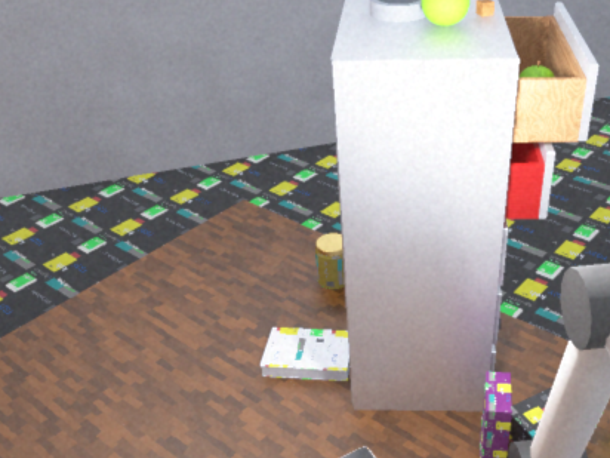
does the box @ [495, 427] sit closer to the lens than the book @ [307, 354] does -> Yes
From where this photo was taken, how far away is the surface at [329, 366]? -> 1.45 m
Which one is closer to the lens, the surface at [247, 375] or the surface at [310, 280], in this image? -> The surface at [247, 375]
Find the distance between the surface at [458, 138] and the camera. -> 1.05 m
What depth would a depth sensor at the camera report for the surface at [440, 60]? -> 0.99 m
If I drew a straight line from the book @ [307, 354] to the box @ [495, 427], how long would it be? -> 0.47 m
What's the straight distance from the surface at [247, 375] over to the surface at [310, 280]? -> 0.34 m
